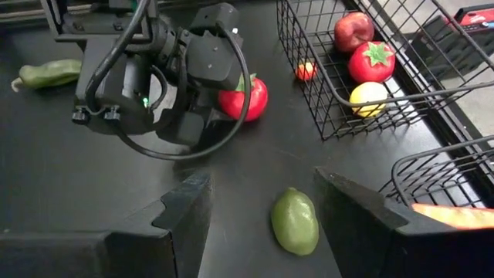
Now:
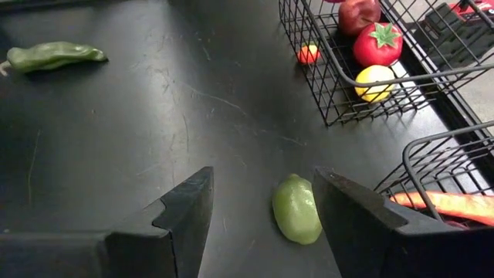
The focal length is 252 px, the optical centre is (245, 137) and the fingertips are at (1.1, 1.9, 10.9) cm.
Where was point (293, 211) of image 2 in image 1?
[290, 224]
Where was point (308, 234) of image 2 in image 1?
[305, 245]
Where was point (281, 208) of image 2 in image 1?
[279, 221]
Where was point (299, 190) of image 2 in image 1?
[296, 203]
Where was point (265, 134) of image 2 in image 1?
[264, 148]
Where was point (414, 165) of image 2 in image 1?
[404, 180]
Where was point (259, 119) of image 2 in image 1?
[258, 133]
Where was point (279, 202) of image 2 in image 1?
[277, 215]
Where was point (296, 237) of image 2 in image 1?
[293, 248]
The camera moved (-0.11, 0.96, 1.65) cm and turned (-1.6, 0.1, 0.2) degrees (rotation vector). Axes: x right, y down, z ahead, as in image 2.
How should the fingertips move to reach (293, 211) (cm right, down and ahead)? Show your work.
In image 1: (290, 224)
Lens distortion: small
With the camera's turn undone = (290, 224) rotated by (1.6, -0.1, -0.2) degrees = (289, 216)
Shift in y = 216 - 211 = 5 px, too small to triangulate
Depth: about 27.1 cm
Right of the camera: about 5.1 cm
Down from the camera: about 8.1 cm
Offset = (right, down, depth) - fingertips = (5.1, 8.1, 27.1) - (1.1, 1.9, 10.9) = (4.0, 6.2, 16.2) cm
Between the fingers? no
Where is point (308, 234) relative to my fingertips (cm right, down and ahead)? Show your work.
In image 1: (305, 245)
Lens distortion: small
With the camera's turn undone = (305, 245) rotated by (1.6, -0.1, -0.2) degrees = (304, 237)
Shift in x = 304 - 308 = -4 px, too small to triangulate
Depth: about 26.6 cm
Right of the camera = (x - centre x) * depth / focal length = (308 - 245) * 26.6 / 252 = 6.7 cm
Down from the camera = (y - centre y) * depth / focal length = (234 - 137) * 26.6 / 252 = 10.2 cm
Offset = (right, down, depth) - fingertips = (6.7, 10.2, 26.6) - (1.1, 1.9, 10.9) = (5.6, 8.3, 15.7) cm
Between the fingers? no
